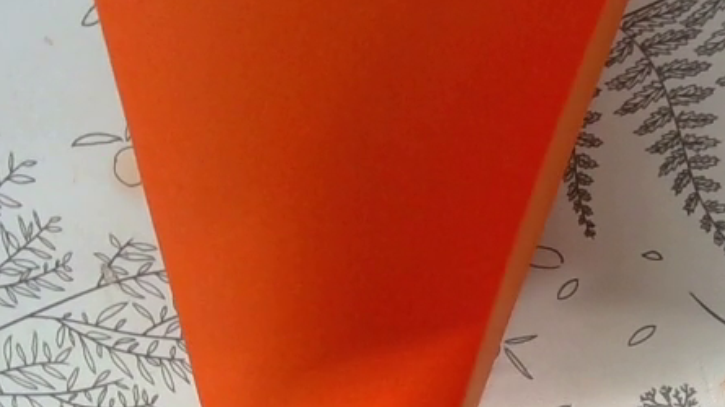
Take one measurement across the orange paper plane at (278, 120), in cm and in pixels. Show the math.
Physical span ≈ 8.3 cm
Edges: (111, 58), (543, 219)
Span in pixels = √((543 − 111)² + (219 − 58)²) = 461 px
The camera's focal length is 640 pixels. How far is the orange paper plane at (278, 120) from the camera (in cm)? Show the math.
Distance = focal length × physical span ÷ span in pixels = 640 × 8.3 ÷ 461 = 11.5 cm
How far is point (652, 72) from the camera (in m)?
0.11
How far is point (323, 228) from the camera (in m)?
0.11
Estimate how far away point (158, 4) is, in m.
0.11
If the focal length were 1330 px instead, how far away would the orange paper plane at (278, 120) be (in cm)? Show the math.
Distance = focal length × physical span ÷ span in pixels = 1330 × 8.3 ÷ 461 = 23.9 cm
